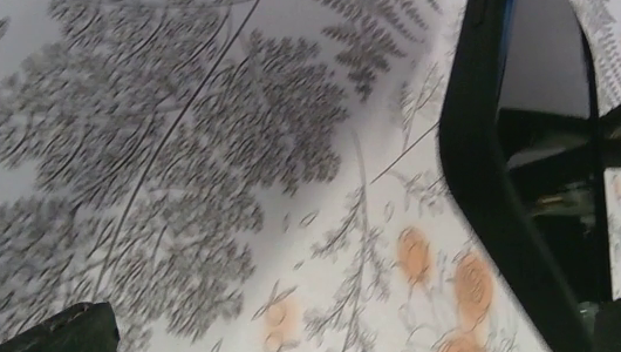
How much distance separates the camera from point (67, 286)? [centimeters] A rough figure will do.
I'd say 13 centimeters.

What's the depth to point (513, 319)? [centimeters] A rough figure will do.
Roughly 23 centimeters.

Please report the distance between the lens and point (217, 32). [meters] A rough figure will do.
0.17 meters or so.

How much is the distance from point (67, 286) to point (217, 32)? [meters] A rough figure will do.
Around 0.09 meters, point to point.

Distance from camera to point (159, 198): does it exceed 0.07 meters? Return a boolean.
True

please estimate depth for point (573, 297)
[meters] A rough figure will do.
Maybe 0.11 meters.

